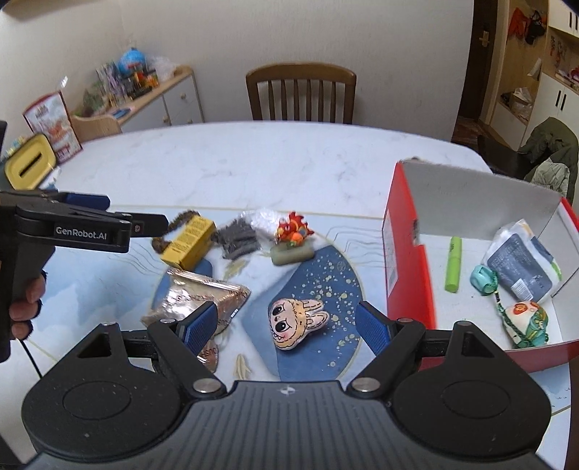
<question>From where this photo was taken, how far away is the surface at x=278, y=256? Measure in m. Leave out the unit.</question>
<answer>0.314</answer>
<question>Work out how far the surface at x=183, y=348 is from the camera's viewpoint. Measure in m. Leave out the unit.</question>
<answer>0.071</answer>
<question>between the surface at x=185, y=309 and the surface at x=108, y=246 which is further from camera</question>
<answer>surface at x=185, y=309</answer>
<question>What distance separates the surface at x=356, y=344 from the camera? Measure in m. Leave out the unit.</question>
<answer>0.249</answer>
<question>Need depth of the surface at x=117, y=186 from the camera. Measure in m. Leave out the unit.</question>
<answer>0.470</answer>
<question>Range to the surface at x=417, y=153? Measure in m. Leave out the unit.</question>
<answer>0.474</answer>
<question>Measure the straight-line distance from the surface at x=278, y=256 to the surface at x=356, y=344. Measure in m. Leave out the unit.</question>
<answer>0.132</answer>
<question>Please give distance of the surface at x=117, y=186 from the surface at x=417, y=153. Measure in m. Leave out the unit.</question>
<answer>0.608</answer>
